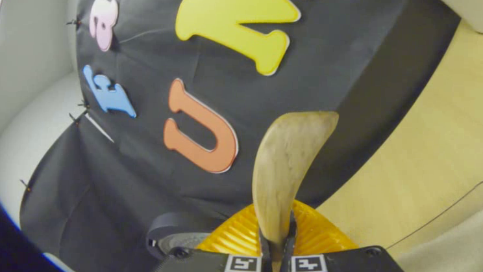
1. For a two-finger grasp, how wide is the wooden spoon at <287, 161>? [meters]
about 0.024 meters
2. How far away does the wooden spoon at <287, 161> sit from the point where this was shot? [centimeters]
about 9.2 centimeters
